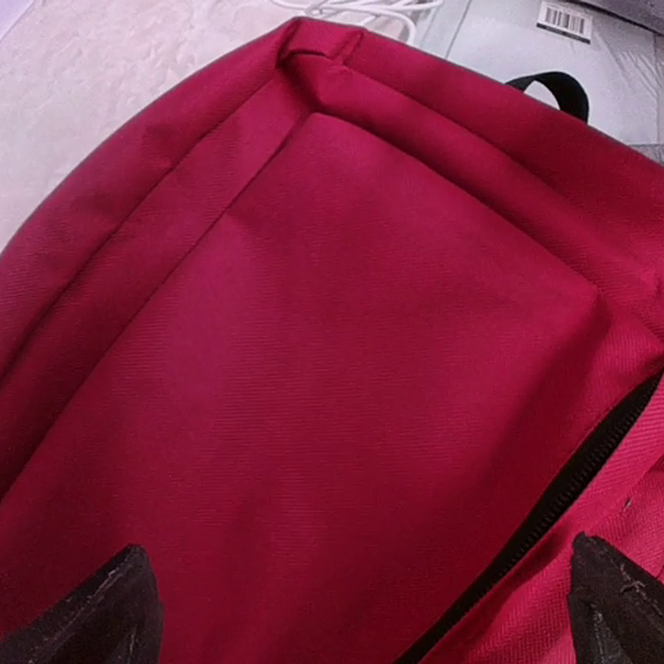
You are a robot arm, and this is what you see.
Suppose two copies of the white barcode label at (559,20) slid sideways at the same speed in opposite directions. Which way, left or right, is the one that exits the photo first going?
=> right
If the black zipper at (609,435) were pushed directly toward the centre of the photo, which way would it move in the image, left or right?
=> left
